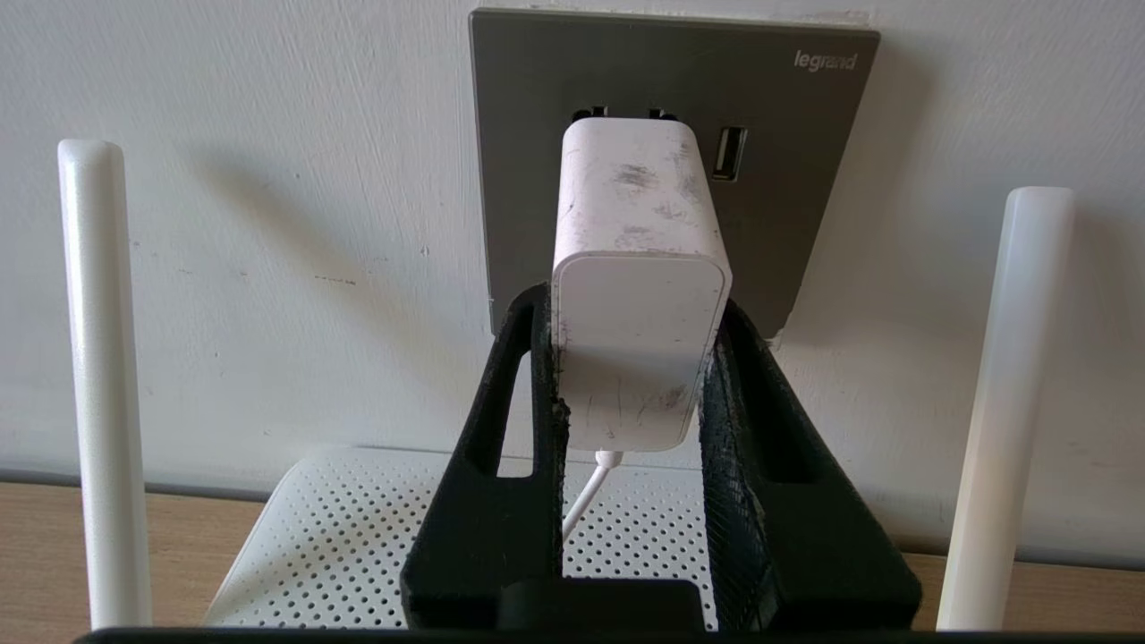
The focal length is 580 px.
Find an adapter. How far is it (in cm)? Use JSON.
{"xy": [640, 267], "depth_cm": 9.3}
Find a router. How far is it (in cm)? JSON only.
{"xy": [339, 538], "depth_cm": 19.3}
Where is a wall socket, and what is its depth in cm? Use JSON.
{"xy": [787, 224], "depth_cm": 14.4}
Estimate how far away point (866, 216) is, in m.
0.152
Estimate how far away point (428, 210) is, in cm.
15.6
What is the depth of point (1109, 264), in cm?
15.9
